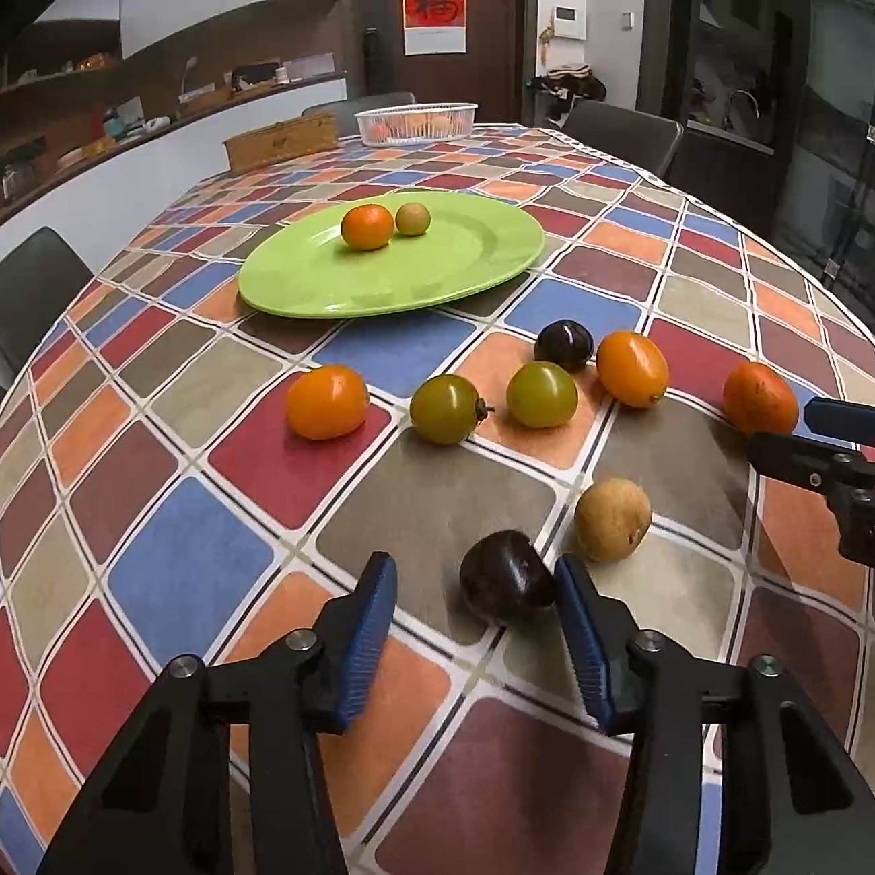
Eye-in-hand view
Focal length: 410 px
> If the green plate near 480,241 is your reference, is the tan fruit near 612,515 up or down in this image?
Down.
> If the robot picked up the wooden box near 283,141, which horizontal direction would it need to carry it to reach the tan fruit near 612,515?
Right.
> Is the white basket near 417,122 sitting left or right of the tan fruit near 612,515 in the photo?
Left.
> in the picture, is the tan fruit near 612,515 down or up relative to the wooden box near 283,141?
Down.
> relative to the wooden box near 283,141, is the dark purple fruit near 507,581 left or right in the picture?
Right.
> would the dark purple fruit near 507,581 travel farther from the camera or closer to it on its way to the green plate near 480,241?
Farther.
